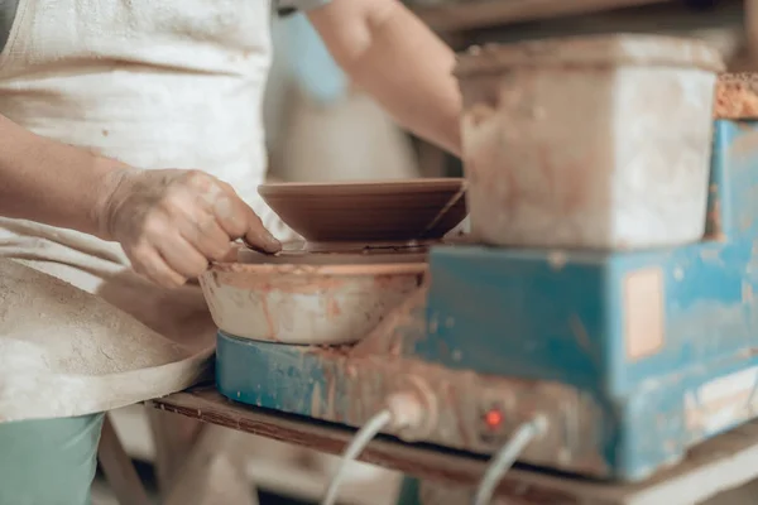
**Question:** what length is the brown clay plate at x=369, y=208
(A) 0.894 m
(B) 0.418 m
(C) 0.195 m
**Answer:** C

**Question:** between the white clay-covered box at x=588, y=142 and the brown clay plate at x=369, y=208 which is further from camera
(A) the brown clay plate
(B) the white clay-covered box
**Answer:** A

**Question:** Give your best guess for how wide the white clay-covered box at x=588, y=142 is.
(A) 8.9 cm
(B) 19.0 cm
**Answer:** B

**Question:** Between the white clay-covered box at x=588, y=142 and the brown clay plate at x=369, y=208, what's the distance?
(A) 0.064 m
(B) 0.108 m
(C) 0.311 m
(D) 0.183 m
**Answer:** C

